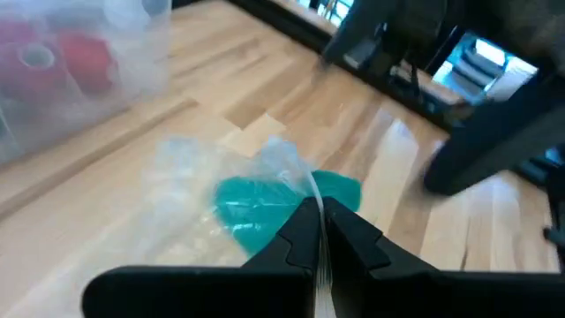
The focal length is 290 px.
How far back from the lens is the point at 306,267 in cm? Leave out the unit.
5.8
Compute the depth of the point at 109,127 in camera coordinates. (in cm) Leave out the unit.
32.3
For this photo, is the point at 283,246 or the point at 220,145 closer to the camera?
point at 283,246
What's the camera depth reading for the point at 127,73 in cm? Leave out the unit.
32.2
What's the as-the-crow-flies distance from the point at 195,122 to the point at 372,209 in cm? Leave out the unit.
25.3
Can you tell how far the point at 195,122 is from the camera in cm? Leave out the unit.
36.7
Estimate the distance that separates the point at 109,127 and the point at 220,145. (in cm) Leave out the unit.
12.5
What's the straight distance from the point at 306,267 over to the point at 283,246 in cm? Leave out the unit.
1.0
